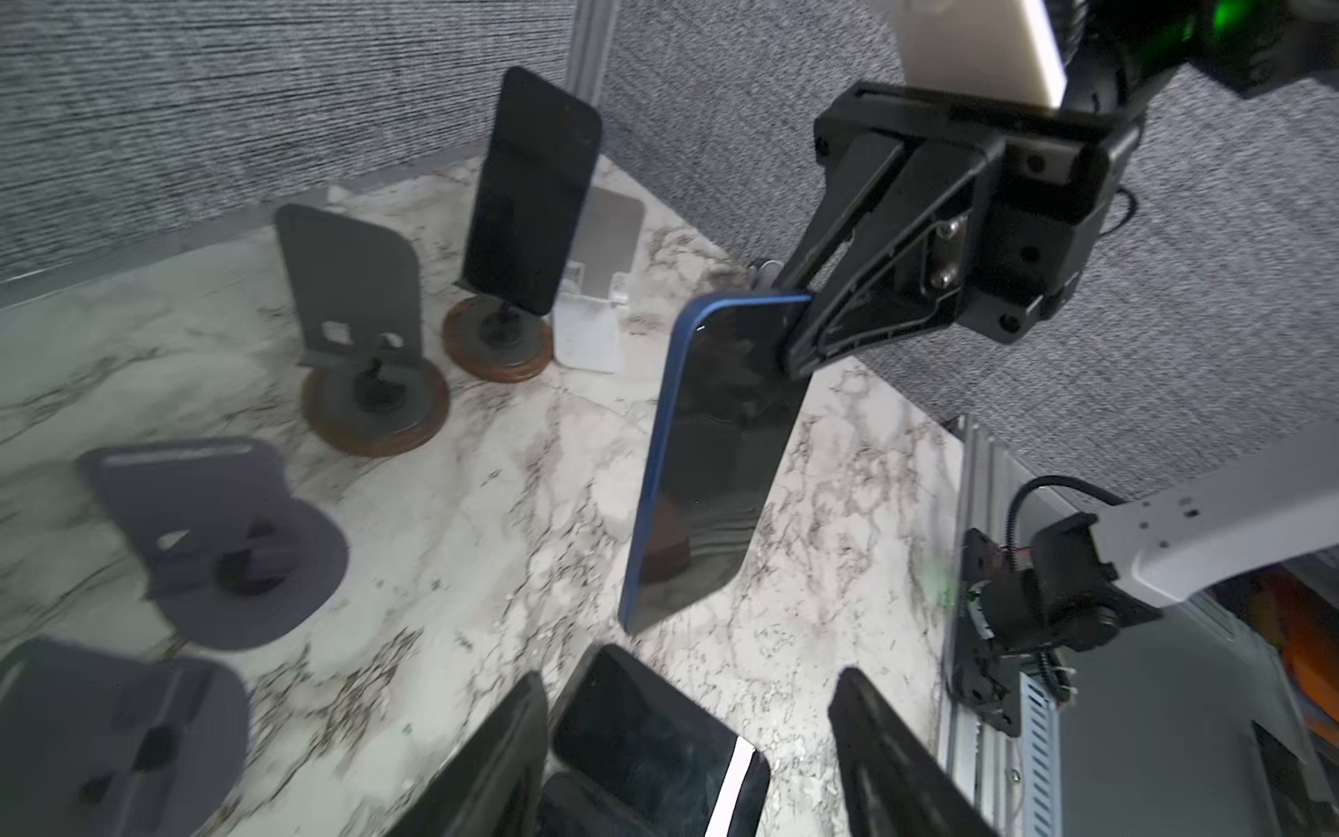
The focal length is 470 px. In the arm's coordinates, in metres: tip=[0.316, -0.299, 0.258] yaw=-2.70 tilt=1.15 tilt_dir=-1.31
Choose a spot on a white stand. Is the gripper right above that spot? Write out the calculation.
White stand: pixel (593, 319)
Going straight down, the gripper lands at: (521, 776)
Offset right in the picture ≈ -0.003 m
Offset up in the picture ≈ 0.360 m
Picture right, in the arm's axes = (cos(yaw), sin(yaw)) = (cos(-2.70), sin(-2.70)) = (-0.904, -0.427)
Picture up, in the arm's axes = (-sin(yaw), cos(yaw)) = (0.427, -0.904)
Move = offset right × picture right + offset up × picture up = -0.003 × (-0.904, -0.427) + 0.360 × (0.427, -0.904) = (0.156, -0.324) m
Goal = tip + move = (0.316, -0.299) + (0.156, -0.324) = (0.472, -0.623) m
Length of the move = √(0.156² + (-0.324)²) = 0.360 m
Lined up (within 0.02 m)? 0.360 ≥ 0.02, so no
